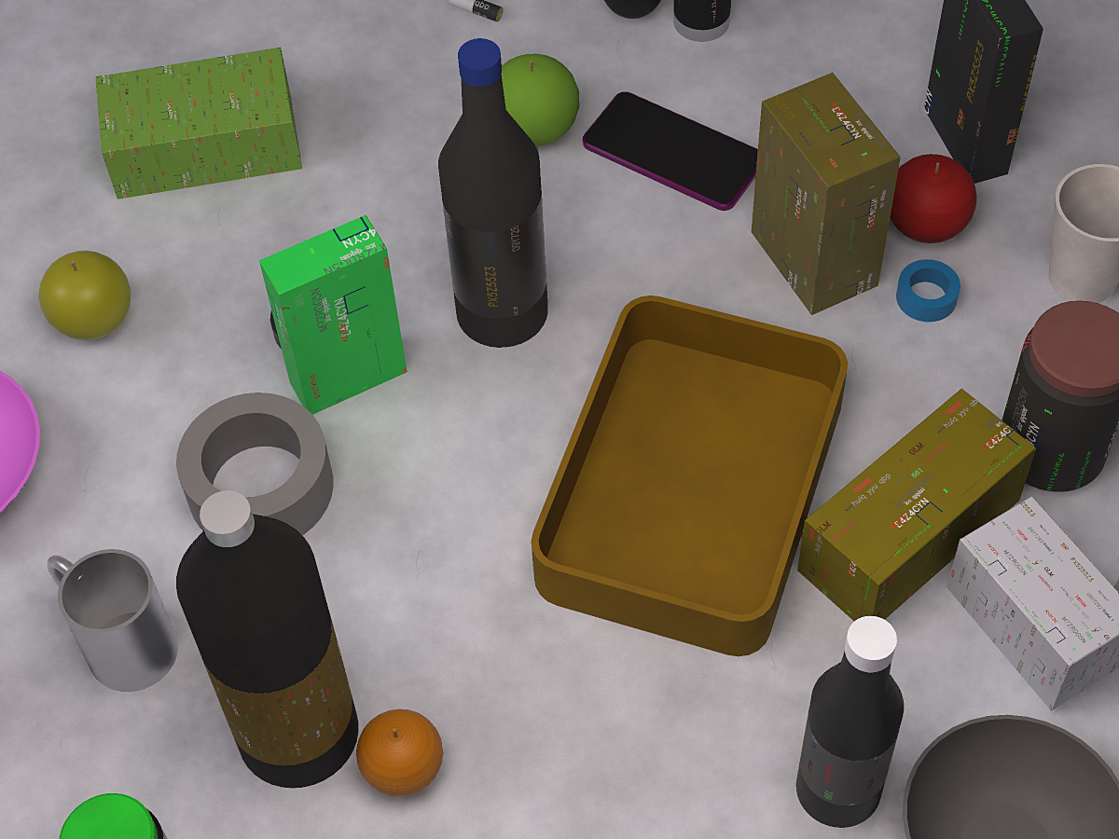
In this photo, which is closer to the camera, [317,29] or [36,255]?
[36,255]

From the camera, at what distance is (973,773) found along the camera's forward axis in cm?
139.0

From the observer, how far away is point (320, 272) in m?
1.463

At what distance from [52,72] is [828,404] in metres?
0.772

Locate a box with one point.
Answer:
(822, 192)

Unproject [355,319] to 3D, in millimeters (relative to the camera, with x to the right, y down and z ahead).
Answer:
(-156, -77, 1522)

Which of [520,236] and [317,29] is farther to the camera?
[317,29]

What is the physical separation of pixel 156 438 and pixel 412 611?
263 millimetres

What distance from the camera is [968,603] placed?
146.7cm

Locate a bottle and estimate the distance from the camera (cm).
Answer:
[492, 210], 147.4 cm

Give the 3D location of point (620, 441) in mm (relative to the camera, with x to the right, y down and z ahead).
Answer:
(48, 17, 1564)

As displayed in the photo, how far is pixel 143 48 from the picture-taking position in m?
1.817

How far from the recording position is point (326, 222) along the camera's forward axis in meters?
1.698

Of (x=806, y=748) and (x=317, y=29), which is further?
(x=317, y=29)

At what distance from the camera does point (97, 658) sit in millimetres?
1419

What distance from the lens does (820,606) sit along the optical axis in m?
1.483

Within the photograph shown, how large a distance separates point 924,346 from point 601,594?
361mm

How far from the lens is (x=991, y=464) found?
4.778 ft

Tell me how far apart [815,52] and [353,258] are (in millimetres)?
542
